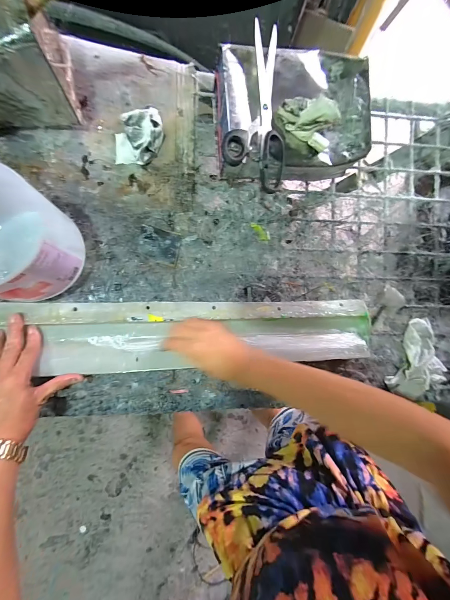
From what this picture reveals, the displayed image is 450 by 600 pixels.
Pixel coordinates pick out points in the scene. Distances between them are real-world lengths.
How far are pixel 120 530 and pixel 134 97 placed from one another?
5.265ft

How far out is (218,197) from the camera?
0.48 meters

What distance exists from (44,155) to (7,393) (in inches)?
14.68

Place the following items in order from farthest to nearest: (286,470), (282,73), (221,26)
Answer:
(221,26) > (286,470) > (282,73)

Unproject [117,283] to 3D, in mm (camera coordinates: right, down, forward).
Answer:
(-182, -28, 441)

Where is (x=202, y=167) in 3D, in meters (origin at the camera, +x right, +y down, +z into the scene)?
(-0.042, -0.243, 0.478)

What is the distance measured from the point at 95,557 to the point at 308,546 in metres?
1.43

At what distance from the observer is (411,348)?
50.8cm

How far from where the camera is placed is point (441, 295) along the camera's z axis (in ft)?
1.75

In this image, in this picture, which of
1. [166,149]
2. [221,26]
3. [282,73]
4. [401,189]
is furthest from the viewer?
[221,26]

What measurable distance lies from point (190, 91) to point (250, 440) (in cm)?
141.5

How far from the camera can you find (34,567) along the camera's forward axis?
1.12 m

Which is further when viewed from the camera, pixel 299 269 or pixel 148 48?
pixel 148 48

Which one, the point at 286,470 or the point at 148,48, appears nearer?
the point at 286,470

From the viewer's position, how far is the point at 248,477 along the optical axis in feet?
1.83

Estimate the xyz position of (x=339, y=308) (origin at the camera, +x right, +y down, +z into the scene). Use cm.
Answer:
(20.6, 1.5, 46.4)

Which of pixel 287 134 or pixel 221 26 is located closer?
pixel 287 134

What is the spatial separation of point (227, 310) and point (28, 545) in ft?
4.87

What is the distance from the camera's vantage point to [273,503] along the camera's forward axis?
1.563 feet

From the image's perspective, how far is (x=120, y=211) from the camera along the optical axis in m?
0.45

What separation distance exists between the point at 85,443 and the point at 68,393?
0.95m

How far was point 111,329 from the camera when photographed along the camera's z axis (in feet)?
1.32

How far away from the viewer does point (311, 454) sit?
21.38 inches
